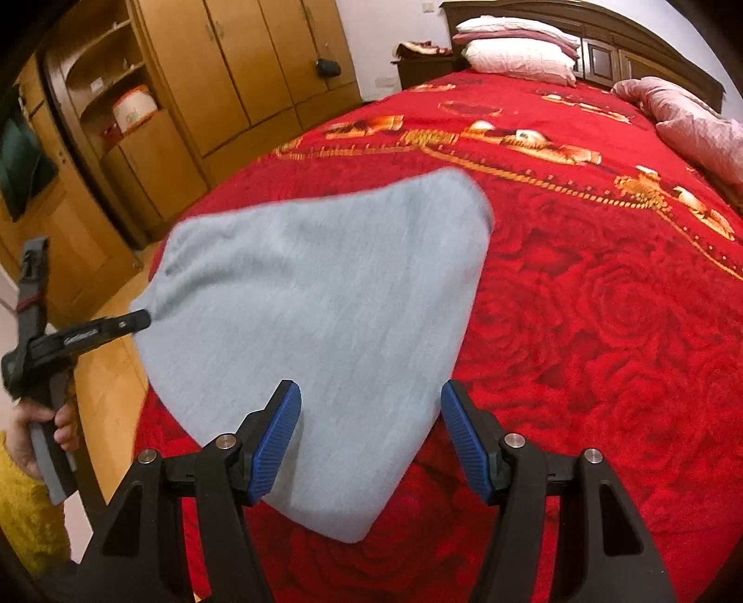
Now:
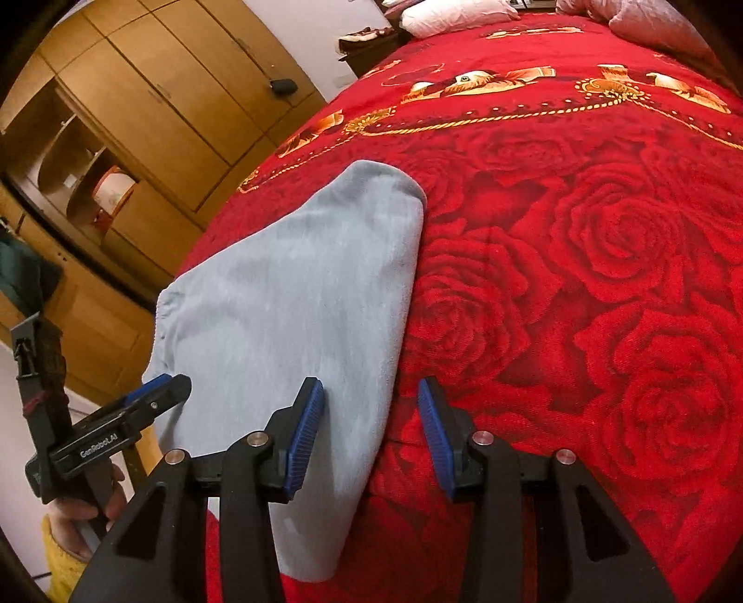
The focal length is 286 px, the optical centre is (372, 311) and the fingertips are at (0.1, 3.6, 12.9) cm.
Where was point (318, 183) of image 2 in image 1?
[382, 179]
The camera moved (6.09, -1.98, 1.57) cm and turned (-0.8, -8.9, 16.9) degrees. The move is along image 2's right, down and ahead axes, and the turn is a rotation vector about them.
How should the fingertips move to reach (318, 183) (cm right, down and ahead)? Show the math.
Match in image 1: (382, 179)
Lens distortion: small
With the camera's turn undone = (382, 179) rotated by (0.8, 8.9, -16.9) degrees = (386, 170)
Shift in x = 386 − 318 = 68 px
Pixels from centre = 386 − 372 = 14 px
Depth = (focal length × move right − pixels from centre × move ahead) / shift = (286 × 6.09 − 14 × 1.57) / 68 = (1741.74 − 21.98) / 68 = 1719.76 / 68 = 25.3 cm
Right of the camera ≈ -5.2 cm
Down from the camera ≈ -12.3 cm
From the fingertips = (right, down, depth) − fingertips = (-5.2, -12.3, 25.3) − (0.1, 3.6, 12.9) = (-5.3, -15.9, 12.4) cm
Would the fingertips close on that exact spot? no
